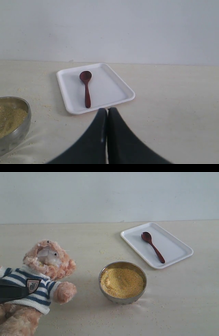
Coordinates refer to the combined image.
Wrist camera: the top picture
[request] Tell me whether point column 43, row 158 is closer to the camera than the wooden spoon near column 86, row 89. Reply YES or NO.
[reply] YES
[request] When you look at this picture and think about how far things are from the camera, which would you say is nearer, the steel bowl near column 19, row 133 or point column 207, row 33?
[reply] The steel bowl near column 19, row 133
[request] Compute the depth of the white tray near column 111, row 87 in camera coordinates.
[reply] 0.534 metres
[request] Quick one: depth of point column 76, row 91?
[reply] 0.514 metres
